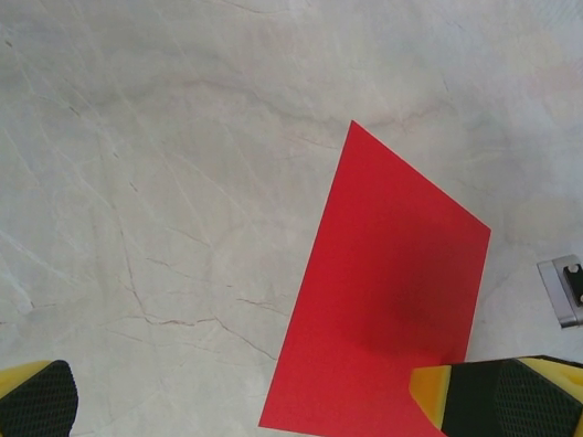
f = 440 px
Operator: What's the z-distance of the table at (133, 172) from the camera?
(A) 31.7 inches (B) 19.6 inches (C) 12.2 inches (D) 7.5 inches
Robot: D
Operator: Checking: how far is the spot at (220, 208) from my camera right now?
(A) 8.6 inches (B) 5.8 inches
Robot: A
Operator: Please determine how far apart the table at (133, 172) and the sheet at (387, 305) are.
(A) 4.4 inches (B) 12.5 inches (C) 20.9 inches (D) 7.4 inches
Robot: D
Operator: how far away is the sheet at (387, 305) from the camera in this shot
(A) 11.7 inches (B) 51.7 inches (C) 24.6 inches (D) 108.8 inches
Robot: A
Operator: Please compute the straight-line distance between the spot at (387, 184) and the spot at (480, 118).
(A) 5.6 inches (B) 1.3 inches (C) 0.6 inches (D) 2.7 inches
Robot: A
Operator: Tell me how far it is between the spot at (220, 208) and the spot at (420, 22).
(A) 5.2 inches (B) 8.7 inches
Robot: B
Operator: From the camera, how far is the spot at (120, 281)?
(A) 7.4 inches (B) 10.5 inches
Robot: A
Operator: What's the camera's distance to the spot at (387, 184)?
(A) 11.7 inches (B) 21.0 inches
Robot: A
